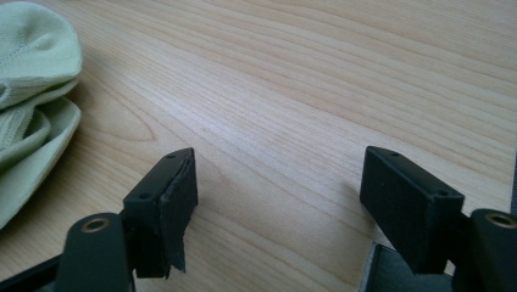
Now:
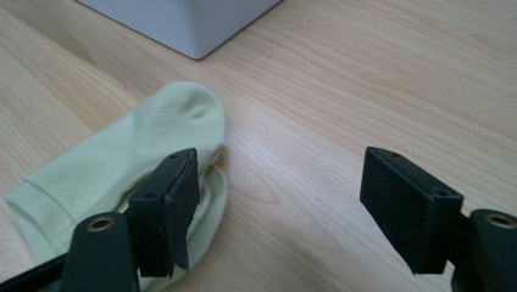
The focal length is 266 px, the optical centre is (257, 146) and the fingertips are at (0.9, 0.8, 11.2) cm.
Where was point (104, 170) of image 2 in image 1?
out of view
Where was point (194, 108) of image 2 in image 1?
[38, 37]
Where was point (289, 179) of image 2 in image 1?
[171, 112]
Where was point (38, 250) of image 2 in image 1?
out of view
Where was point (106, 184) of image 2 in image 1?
out of view
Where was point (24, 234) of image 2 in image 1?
out of view
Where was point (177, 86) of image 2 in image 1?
[6, 8]
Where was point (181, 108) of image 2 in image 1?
[17, 38]
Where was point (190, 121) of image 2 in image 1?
[35, 53]
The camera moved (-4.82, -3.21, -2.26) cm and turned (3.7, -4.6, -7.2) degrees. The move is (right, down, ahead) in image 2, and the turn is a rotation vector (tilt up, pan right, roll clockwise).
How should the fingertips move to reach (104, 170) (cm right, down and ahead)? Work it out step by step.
In image 1: out of view, so can't triangulate
Depth ≈ 14.1 cm
Right of the camera = (x - centre x) · depth / focal length = (104 - 257) · 14.1 / 266 = -8.1 cm
Down from the camera = (y - centre y) · depth / focal length = (170 - 146) · 14.1 / 266 = 1.3 cm
From the fingertips = (right, down, depth) - fingertips = (-8.1, 1.3, 14.1) - (0.9, 0.8, 11.2) = (-9.0, 0.5, 2.9) cm
Is that point where the fingertips would close? no
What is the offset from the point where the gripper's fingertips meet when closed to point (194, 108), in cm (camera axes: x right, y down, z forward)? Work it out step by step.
In image 1: (38, 37)
Lens distortion: small
Without the rotation = (38, 37) rotated by (-3.7, 4.6, 7.2) degrees = (89, 39)
Disparity in x = 89 - 194 = -105 px
Pixels from centre = 89 - 257 = -168 px
Depth = (focal length · move right - pixels from centre · move ahead) / disparity = (266 · (-4.82) - (-168) · (-2.26)) / (-105) = (-1282.12 - 379.68) / (-105) = -1661.8 / (-105) = 15.8 cm
Right of the camera = (x - centre x) · depth / focal length = (194 - 257) · 15.8 / 266 = -3.7 cm
Down from the camera = (y - centre y) · depth / focal length = (108 - 146) · 15.8 / 266 = -2.3 cm
From the fingertips = (right, down, depth) - fingertips = (-3.7, -2.3, 15.8) - (0.9, 0.8, 11.2) = (-4.6, -3.1, 4.6) cm
Is that point where the fingertips would close? no
